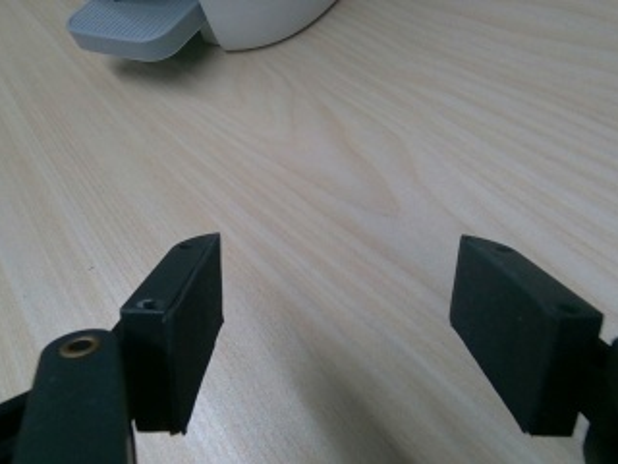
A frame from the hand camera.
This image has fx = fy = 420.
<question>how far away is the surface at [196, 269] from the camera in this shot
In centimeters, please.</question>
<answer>8.1 cm.</answer>
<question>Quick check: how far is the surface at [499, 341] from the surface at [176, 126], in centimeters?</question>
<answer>16.9 cm.</answer>
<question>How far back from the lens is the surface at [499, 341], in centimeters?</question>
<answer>8.2 cm.</answer>
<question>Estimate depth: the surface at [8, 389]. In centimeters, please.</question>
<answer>14.4 cm.</answer>
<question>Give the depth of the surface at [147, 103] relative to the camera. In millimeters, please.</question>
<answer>210 mm.</answer>
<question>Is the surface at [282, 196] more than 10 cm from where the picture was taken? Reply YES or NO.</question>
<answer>YES.</answer>
